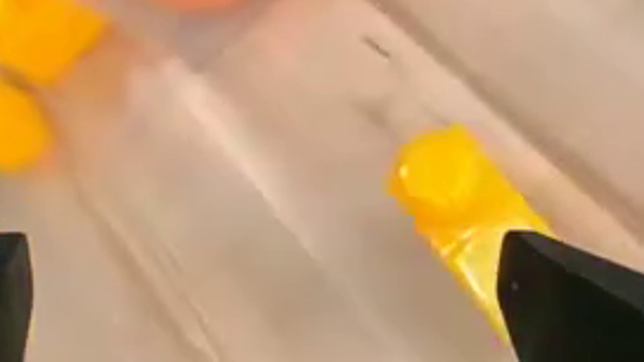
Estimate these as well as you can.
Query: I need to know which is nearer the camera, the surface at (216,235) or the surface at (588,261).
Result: The surface at (588,261)
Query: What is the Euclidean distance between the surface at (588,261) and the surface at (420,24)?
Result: Approx. 0.230 m
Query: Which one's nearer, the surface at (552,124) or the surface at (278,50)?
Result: The surface at (552,124)
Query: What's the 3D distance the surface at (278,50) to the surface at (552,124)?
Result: Approx. 0.119 m
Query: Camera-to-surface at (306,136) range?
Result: Approx. 0.325 m
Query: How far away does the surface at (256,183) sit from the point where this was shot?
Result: Approx. 0.327 m
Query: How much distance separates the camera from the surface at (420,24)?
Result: Approx. 0.319 m
